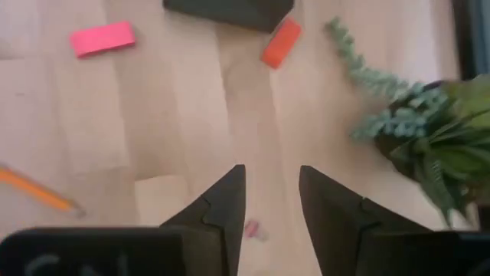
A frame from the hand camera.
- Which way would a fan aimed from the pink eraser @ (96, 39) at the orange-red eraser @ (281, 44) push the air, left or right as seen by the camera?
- Right.
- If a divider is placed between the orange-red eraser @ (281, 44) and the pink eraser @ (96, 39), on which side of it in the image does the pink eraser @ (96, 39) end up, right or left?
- Left.
